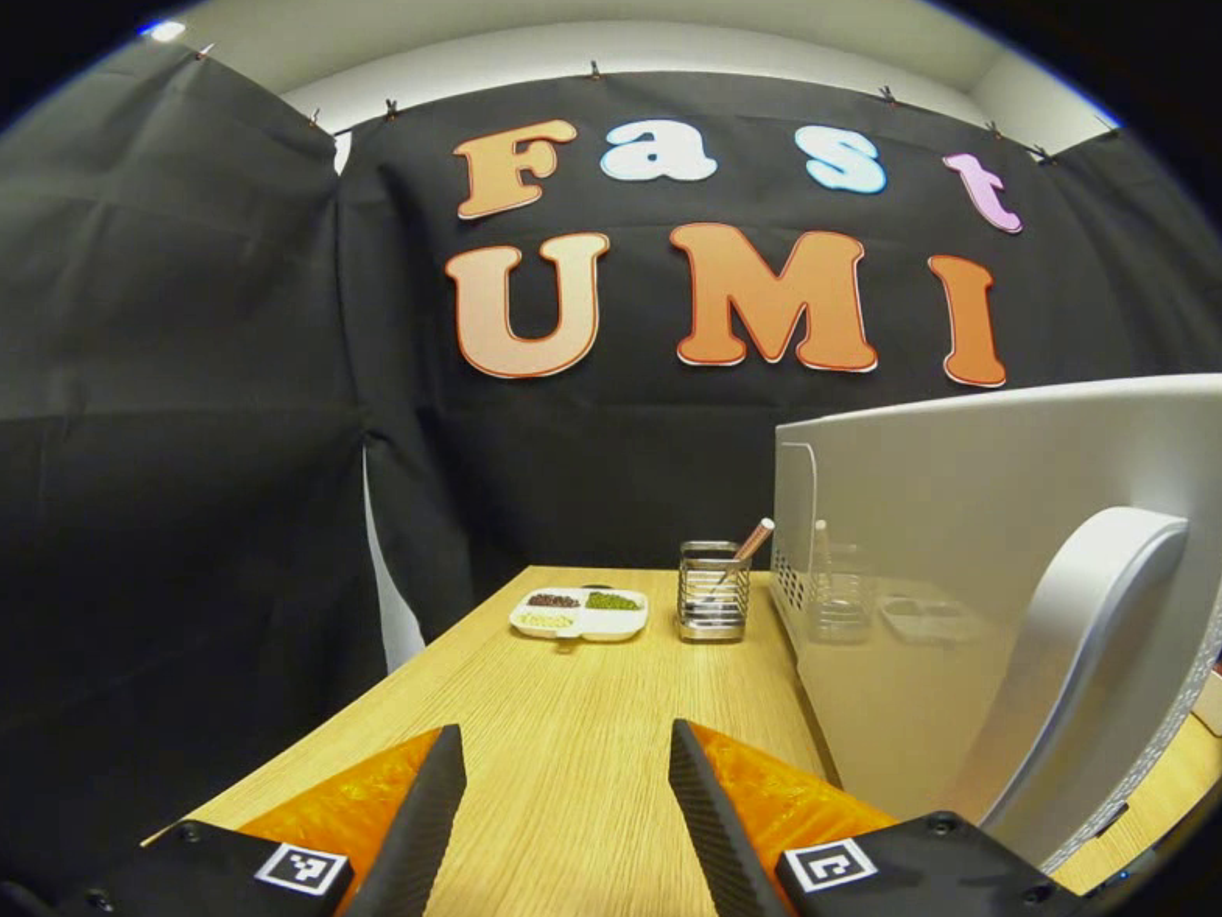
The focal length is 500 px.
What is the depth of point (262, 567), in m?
0.698
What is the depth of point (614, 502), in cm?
90.8
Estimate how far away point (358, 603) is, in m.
0.957
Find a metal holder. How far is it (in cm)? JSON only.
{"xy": [713, 592], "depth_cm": 53.4}
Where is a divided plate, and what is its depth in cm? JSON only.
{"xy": [581, 612], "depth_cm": 60.6}
